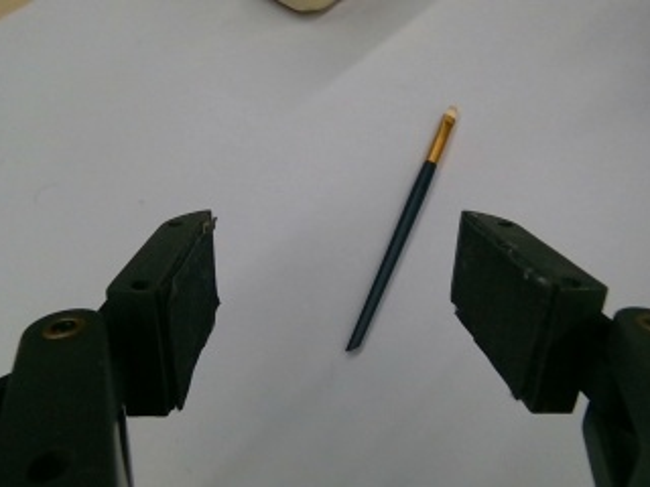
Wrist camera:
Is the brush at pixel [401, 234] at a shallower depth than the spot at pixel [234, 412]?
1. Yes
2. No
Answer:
2
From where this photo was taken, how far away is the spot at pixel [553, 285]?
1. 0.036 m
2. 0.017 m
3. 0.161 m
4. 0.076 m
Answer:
4
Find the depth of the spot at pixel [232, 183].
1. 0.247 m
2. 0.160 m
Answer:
1
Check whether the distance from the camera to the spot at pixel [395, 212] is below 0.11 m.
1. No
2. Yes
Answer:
1
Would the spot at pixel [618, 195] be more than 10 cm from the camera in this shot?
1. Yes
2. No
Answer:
1
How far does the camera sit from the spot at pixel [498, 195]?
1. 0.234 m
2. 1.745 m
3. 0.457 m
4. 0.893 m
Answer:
1
